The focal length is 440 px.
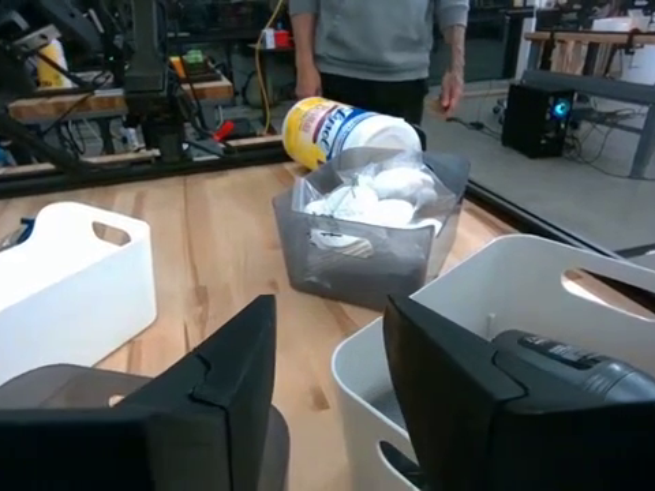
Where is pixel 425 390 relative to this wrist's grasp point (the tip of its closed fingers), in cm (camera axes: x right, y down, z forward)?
(1.5, 0.9, -2.6)

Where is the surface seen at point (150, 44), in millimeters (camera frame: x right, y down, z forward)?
(-252, -286, 611)

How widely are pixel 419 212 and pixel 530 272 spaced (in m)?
0.155

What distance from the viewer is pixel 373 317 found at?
1.211ft

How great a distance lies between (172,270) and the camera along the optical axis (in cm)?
44.4

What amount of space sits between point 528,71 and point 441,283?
4.156 m

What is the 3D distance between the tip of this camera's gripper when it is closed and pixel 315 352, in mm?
233

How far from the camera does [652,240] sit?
92.30 inches

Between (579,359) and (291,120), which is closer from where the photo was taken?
(579,359)

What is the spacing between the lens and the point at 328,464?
0.828ft

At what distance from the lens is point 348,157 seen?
1.658 feet

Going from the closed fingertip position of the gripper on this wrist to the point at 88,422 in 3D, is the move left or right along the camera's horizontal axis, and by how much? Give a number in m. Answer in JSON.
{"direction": "left", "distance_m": 0.021}

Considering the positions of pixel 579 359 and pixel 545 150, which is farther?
pixel 545 150

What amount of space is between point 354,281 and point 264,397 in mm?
285

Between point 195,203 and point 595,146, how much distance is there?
378.6 centimetres

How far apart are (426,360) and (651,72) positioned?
401.7 cm

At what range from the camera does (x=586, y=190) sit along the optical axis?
298.1cm

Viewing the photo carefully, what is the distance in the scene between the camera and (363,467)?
21.2cm

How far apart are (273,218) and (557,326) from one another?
0.335 metres

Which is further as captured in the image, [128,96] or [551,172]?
[551,172]

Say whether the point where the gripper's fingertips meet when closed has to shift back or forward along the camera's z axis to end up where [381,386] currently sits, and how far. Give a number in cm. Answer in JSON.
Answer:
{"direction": "forward", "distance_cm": 13.9}

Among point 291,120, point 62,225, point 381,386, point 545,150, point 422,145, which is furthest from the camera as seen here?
point 545,150

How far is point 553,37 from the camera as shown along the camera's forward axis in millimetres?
3592

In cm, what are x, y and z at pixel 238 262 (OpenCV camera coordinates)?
(-9.3, 1.8, 45.5)

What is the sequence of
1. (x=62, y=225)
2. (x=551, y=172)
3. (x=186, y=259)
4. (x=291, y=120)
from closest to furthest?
(x=62, y=225), (x=186, y=259), (x=291, y=120), (x=551, y=172)

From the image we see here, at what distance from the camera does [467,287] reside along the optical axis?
0.973 feet

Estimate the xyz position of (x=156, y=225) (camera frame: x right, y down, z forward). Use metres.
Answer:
(-0.214, -0.025, 0.540)
